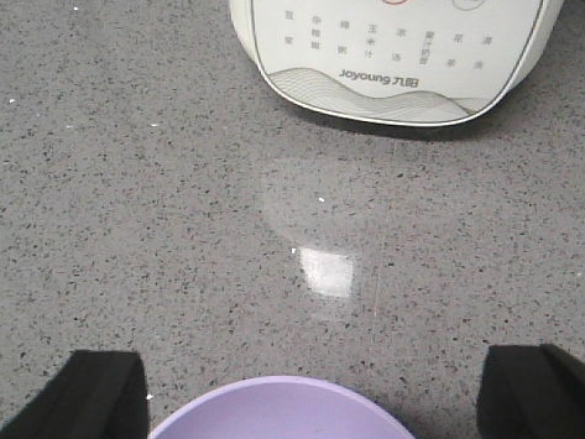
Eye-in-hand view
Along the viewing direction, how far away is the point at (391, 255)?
34.9 cm

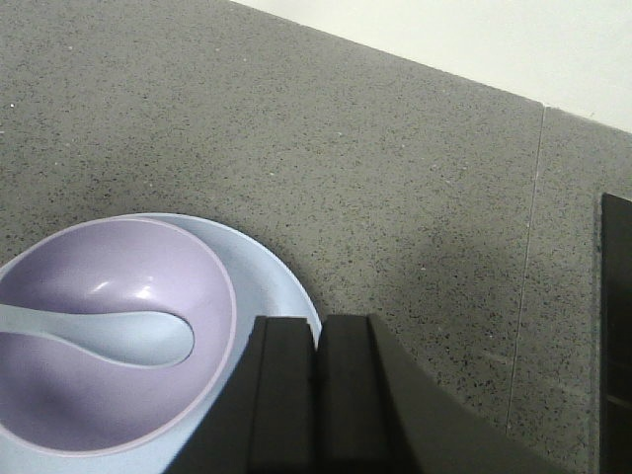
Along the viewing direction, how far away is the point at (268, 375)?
8.7 cm

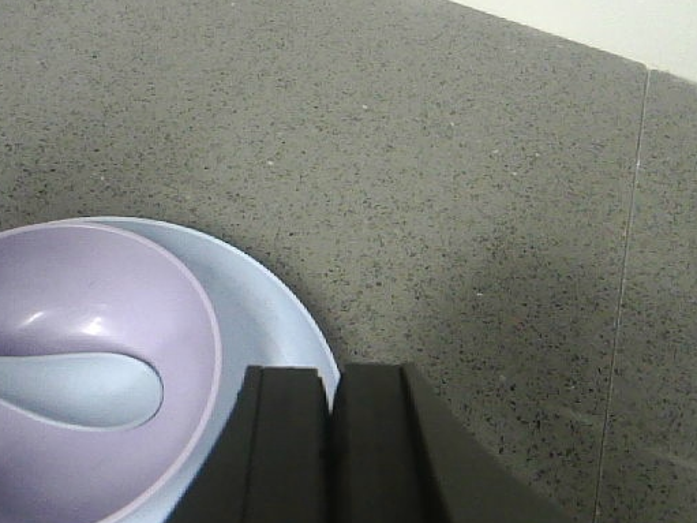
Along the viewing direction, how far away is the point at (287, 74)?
45.6 cm

